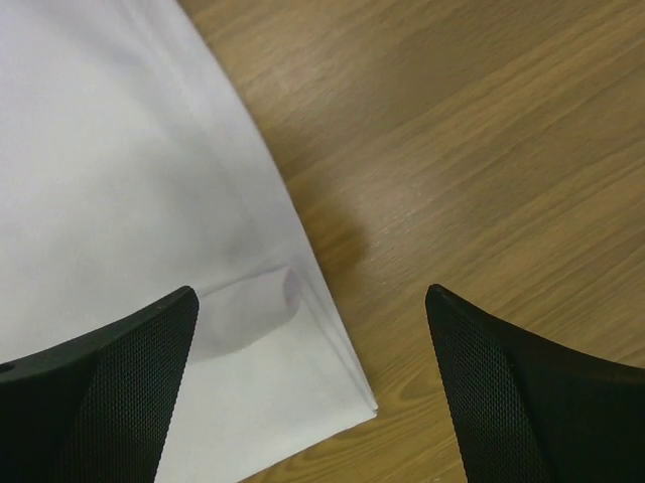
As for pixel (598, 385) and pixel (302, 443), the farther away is pixel (302, 443).
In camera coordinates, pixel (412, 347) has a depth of 20.8 centimeters.
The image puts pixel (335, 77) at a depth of 16.6 centimeters.
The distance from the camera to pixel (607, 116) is 19.5 centimeters.
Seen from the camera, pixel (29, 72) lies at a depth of 14.4 centimeters.
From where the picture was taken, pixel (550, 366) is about 7.2 centimeters away.
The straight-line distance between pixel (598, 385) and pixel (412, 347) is 15.6 centimeters.
